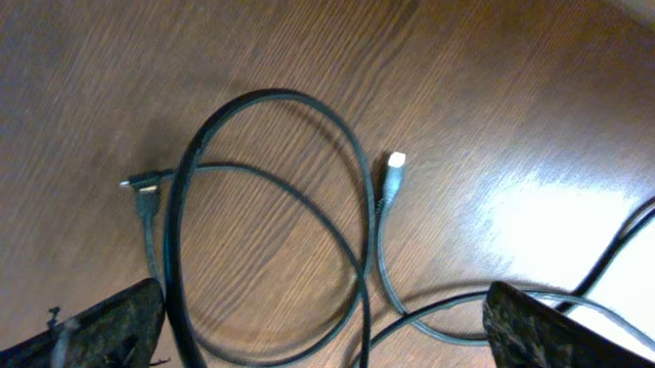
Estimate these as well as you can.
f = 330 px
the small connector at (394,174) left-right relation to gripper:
right
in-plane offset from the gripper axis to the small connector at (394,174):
right by 2.0 inches, down by 1.0 inches
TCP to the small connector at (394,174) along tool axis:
6.0 inches
